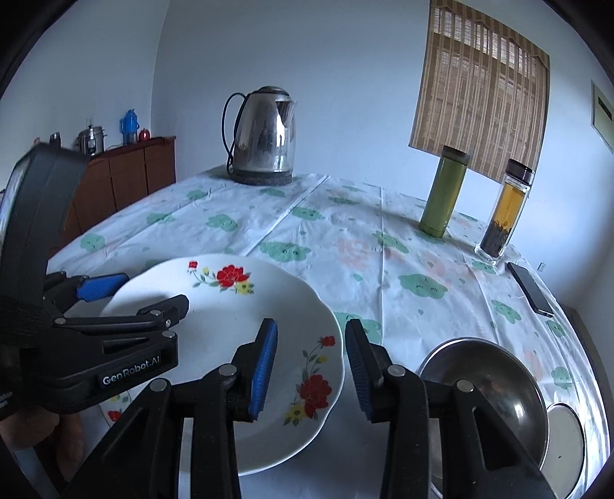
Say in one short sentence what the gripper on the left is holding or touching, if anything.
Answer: The gripper on the left is holding a white plate with red flowers on it.
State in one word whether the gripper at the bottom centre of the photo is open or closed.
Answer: Open
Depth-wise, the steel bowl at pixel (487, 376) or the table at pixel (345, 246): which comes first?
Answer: the steel bowl
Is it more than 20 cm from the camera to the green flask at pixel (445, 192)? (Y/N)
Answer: Y
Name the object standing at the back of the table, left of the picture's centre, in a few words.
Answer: A silver electric kettle
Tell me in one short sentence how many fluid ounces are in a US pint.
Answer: There are 16 US fluid ounces in a US pint.
